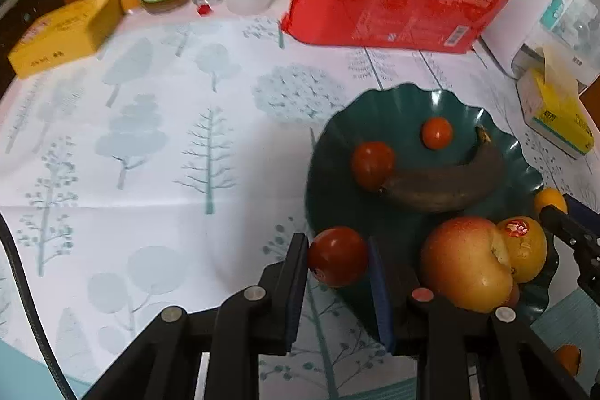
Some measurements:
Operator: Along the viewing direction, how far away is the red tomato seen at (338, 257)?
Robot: About 4.3 inches
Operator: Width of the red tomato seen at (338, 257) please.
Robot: About 1.0 inches
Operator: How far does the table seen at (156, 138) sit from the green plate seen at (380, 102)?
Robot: About 7.5 inches
